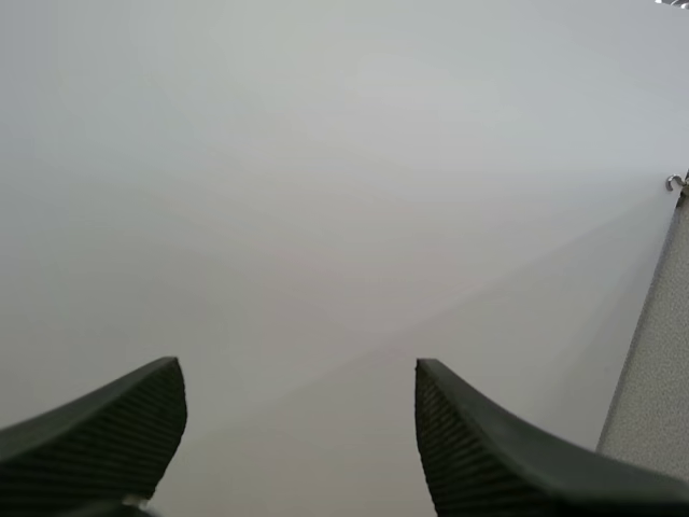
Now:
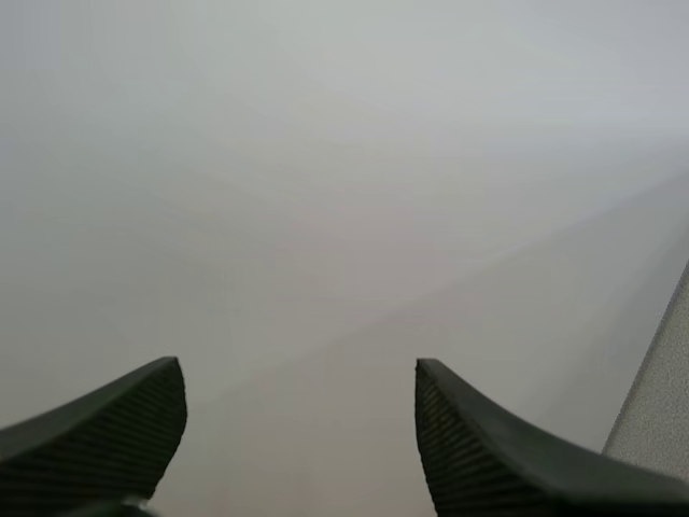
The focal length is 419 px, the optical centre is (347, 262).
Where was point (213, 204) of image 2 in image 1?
[198, 251]
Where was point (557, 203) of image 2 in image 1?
[522, 239]
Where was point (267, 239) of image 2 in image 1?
[251, 283]
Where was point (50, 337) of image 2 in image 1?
[35, 387]
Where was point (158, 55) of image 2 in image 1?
[146, 116]
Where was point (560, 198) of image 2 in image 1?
[525, 235]
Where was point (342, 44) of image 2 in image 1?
[316, 102]
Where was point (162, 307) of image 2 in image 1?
[148, 352]
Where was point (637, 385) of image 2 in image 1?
[614, 409]
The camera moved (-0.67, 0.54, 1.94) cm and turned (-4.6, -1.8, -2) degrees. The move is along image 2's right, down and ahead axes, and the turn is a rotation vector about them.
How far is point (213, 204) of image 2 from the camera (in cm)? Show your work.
Same point in image 1: (198, 251)
Lens distortion: small
Corrected for the turn = (198, 251) rotated by (4.6, 1.8, 2) degrees = (213, 213)
Shift in y = 213 - 204 = 9 px, too small to triangulate
Depth by eye ≈ 35.7 cm
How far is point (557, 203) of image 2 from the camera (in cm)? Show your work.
Same point in image 1: (522, 239)
Lens distortion: small
Corrected for the turn = (522, 239) rotated by (4.6, 1.8, 2) degrees = (540, 211)
Shift in x = 540 - 557 = -17 px
Pixels from centre = 540 - 347 = 193 px
Depth = (focal length × move right - pixels from centre × move ahead) / shift = (419 × (-0.67) - 193 × 1.94) / (-17) = (-280.73 - 374.42) / (-17) = -655.15 / (-17) = 38.5 cm
